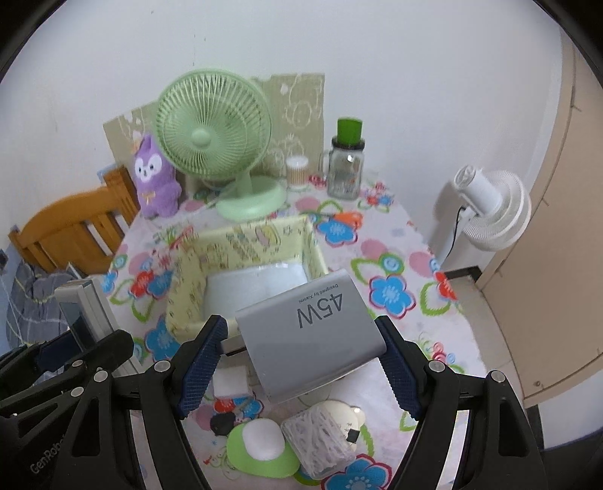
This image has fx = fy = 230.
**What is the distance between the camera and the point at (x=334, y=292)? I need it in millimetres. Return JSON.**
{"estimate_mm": 102}

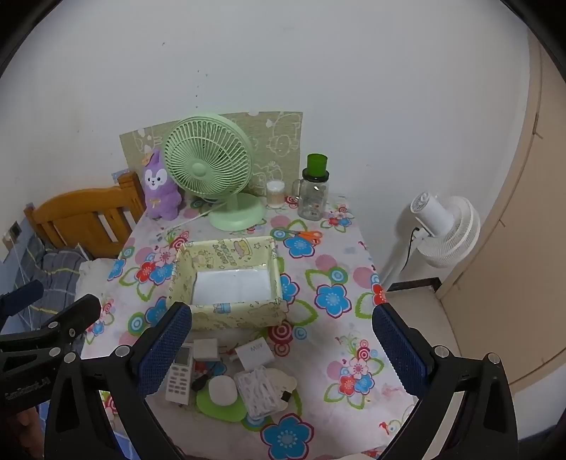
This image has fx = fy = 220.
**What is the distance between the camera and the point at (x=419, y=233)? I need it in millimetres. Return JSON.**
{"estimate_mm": 674}

